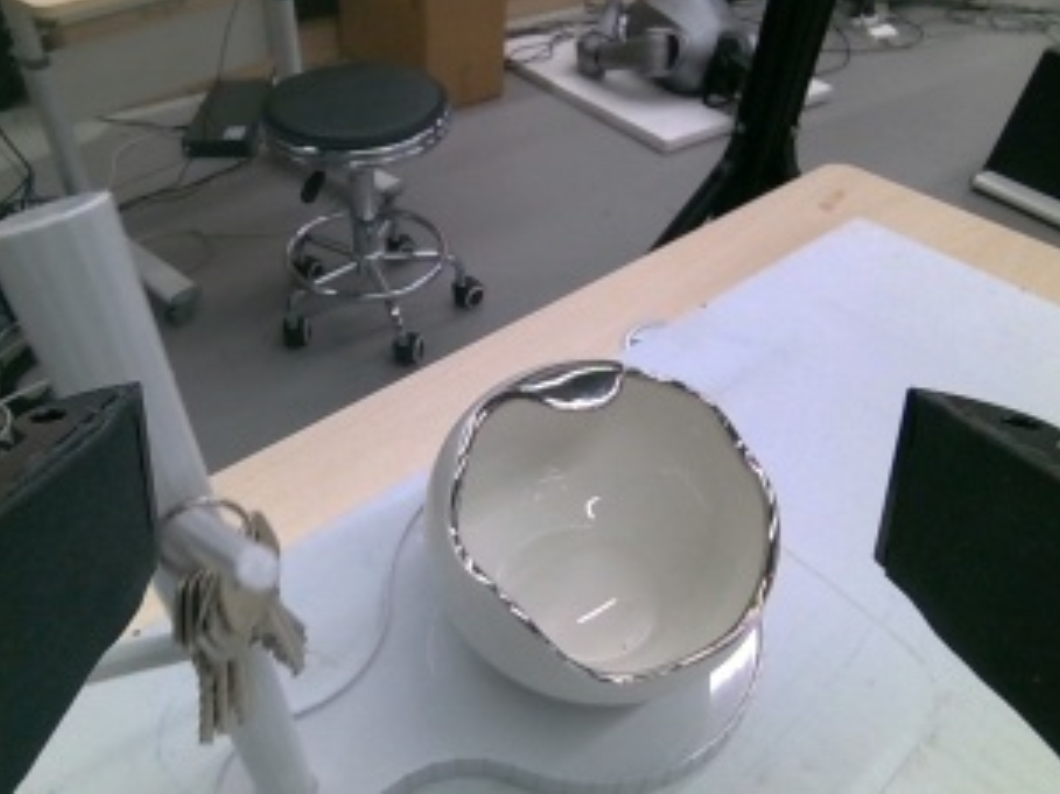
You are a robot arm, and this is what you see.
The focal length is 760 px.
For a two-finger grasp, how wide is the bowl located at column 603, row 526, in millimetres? About 131 millimetres across.
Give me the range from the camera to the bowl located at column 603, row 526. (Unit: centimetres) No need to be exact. Around 35 centimetres.
